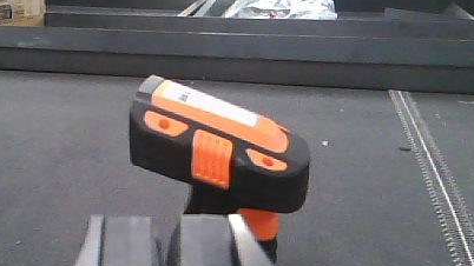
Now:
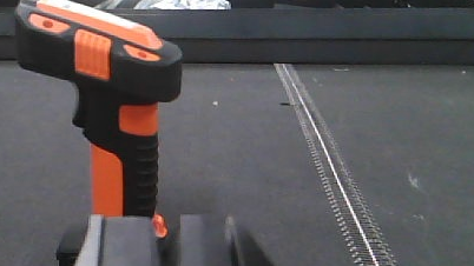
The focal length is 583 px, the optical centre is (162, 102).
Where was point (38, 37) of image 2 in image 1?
[153, 139]
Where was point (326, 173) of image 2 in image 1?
[458, 252]
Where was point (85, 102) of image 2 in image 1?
[200, 202]
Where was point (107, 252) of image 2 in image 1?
on the gripper
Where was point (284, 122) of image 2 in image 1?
[405, 175]
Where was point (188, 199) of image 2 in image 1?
out of view
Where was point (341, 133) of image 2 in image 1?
[473, 195]
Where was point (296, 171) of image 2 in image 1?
[423, 246]
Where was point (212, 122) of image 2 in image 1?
[323, 170]
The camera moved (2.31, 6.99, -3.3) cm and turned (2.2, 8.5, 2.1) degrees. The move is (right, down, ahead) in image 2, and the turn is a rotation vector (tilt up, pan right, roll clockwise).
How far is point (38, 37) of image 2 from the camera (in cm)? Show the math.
In image 1: (153, 139)
Lens distortion: small
Corrected for the turn = (153, 139) rotated by (-2.2, -8.5, -2.1) degrees = (67, 164)
Parallax in y = 164 - 37 = 127 px
Pixels from centre = 164 - 102 = 62 px
Depth = (focal length * move down - pixels from centre * move ahead) / parallax = (583 * 6.99 - 62 * (-3.3)) / 127 = (4075.17 - (-204.6)) / 127 = 4279.77 / 127 = 33.7 cm
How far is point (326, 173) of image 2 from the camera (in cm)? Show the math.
In image 1: (458, 252)
Lens distortion: small
Corrected for the turn = (458, 252) rotated by (-2.2, -8.5, -2.1) degrees = (364, 257)
Parallax in y = 257 - 173 = 84 px
Pixels from centre = 257 - 102 = 155 px
Depth = (focal length * move down - pixels from centre * move ahead) / parallax = (583 * 6.99 - 155 * (-3.3)) / 84 = (4075.17 - (-511.5)) / 84 = 4586.67 / 84 = 54.6 cm
